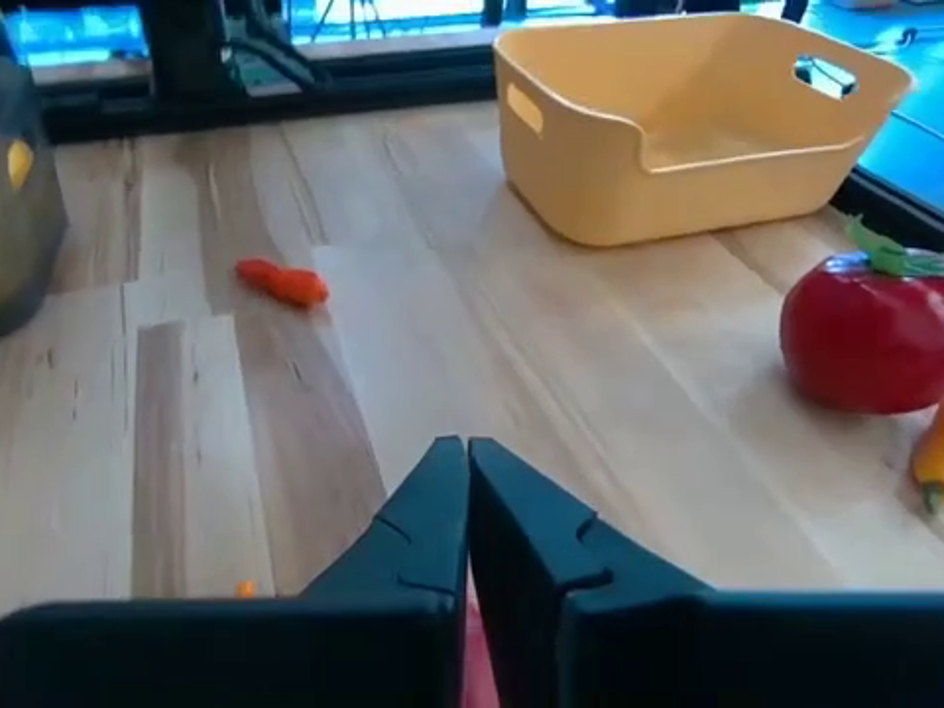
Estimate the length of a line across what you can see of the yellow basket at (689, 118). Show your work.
True size ≈ 20.7 cm
Opposite edges: (500, 141), (890, 112)
Size in the image = √((890 - 500)² + (141 - 112)²) = 391 px
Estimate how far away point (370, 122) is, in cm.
47.7
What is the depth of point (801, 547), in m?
0.215
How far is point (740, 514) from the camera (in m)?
0.224
